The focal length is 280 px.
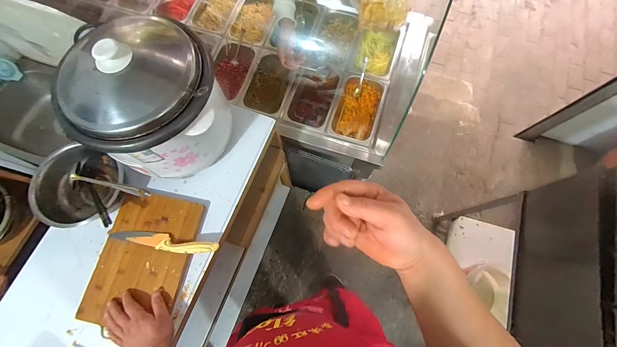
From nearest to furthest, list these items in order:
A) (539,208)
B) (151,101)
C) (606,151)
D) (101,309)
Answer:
1. (151,101)
2. (101,309)
3. (539,208)
4. (606,151)

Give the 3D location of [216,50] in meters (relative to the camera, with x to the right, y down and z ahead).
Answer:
(-0.356, -0.477, 1.083)

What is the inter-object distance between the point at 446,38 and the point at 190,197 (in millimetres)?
2359

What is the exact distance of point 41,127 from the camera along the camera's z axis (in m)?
1.062

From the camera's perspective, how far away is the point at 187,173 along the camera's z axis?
694 mm

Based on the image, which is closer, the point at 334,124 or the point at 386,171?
the point at 334,124

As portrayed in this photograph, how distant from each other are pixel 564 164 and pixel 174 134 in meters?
1.964

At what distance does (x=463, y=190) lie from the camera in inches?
61.25

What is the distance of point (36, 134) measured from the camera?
1.051 m

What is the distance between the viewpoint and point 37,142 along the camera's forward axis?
3.484 feet

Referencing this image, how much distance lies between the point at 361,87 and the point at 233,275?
2.666 feet

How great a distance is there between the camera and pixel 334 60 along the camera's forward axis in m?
1.077

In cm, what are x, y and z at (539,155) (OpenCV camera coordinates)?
(132.2, -10.2, 160.3)

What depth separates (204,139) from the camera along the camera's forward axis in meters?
0.596

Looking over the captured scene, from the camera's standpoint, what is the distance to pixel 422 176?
1.545m

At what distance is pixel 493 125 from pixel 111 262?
2462 mm

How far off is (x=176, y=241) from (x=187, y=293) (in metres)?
0.121

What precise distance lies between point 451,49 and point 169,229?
7.979 feet

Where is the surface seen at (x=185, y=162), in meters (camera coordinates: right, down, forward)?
(-0.276, -0.024, 0.628)

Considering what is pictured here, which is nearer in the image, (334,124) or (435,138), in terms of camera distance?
(334,124)

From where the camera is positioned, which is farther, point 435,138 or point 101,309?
point 435,138

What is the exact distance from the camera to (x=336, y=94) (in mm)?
1010

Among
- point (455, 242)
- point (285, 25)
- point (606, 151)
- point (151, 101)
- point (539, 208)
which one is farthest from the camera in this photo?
point (606, 151)
